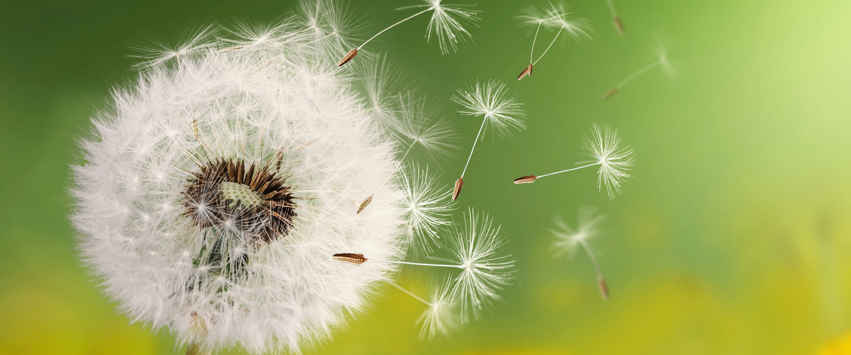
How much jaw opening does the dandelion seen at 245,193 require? ~0.044 m.
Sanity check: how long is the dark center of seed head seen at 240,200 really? ~0.013 m.
